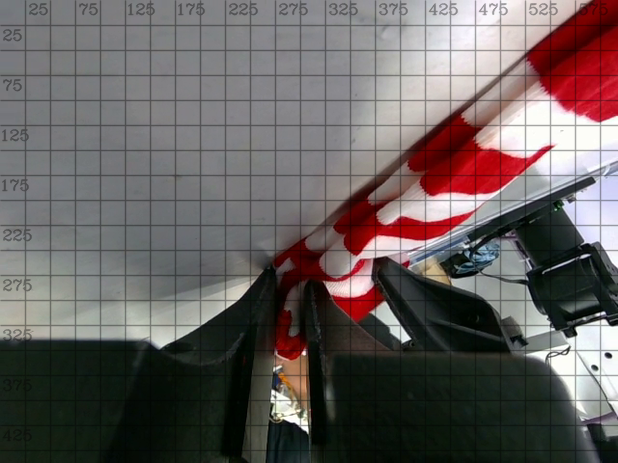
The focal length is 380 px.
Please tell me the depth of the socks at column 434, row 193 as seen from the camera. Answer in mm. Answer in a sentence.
Looking through the camera, the socks at column 434, row 193 are about 96 millimetres away.
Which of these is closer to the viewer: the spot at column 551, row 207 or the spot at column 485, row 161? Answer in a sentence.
The nearer to the camera, of the spot at column 551, row 207 and the spot at column 485, row 161, is the spot at column 485, row 161.
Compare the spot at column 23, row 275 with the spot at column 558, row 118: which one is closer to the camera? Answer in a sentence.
Between the spot at column 23, row 275 and the spot at column 558, row 118, the one closer to the camera is the spot at column 23, row 275.
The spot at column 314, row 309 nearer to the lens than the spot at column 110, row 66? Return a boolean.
False
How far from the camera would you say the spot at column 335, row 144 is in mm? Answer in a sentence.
The distance between the camera and the spot at column 335, row 144 comes out to 71 millimetres.
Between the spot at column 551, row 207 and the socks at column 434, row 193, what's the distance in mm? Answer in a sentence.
The real-world distance between the spot at column 551, row 207 and the socks at column 434, row 193 is approximately 448 millimetres.
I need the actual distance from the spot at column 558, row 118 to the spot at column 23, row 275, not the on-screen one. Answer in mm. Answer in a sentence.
A string stretched from the spot at column 558, row 118 to the spot at column 23, row 275 would measure 112 millimetres.
